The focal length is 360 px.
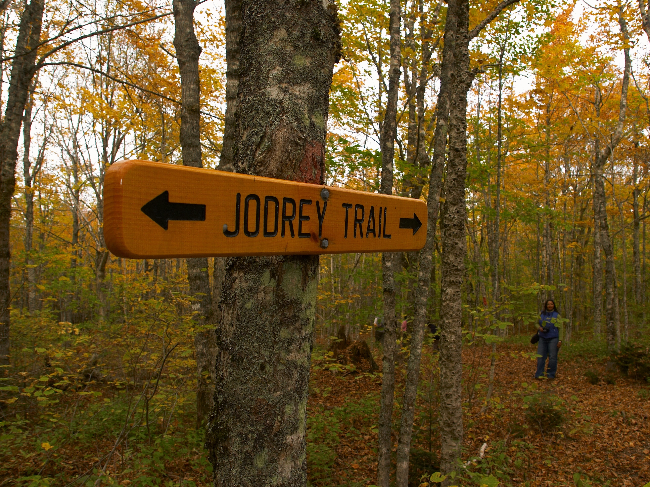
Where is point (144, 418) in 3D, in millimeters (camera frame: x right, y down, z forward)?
(-2267, 2202, 4527)

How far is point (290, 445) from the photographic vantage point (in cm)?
112

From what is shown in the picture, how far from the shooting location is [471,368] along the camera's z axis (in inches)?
189

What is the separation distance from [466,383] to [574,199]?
12.7 metres

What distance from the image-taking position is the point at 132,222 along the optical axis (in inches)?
31.4

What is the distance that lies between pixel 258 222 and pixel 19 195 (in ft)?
75.1

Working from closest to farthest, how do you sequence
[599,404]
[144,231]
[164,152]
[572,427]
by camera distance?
[144,231]
[572,427]
[599,404]
[164,152]

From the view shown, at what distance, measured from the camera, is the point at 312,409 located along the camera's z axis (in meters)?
5.83

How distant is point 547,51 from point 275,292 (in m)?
13.5

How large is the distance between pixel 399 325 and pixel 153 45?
28.0 ft

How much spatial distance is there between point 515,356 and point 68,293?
14177 mm

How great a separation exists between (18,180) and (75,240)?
22.6ft

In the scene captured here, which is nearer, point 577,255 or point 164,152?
point 164,152

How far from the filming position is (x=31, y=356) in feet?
23.9

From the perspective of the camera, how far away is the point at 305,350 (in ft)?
3.90

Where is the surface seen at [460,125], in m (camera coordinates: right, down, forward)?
(1.42, -1.24, 3.78)

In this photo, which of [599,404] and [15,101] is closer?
[15,101]

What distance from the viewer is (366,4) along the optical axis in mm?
8195

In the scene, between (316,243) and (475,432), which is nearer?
(316,243)

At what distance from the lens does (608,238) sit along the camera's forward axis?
9.22m

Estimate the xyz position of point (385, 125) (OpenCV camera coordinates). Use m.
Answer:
(0.69, -1.37, 4.17)

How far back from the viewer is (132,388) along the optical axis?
6234 millimetres

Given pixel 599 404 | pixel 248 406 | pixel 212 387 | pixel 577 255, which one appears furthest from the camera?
pixel 577 255
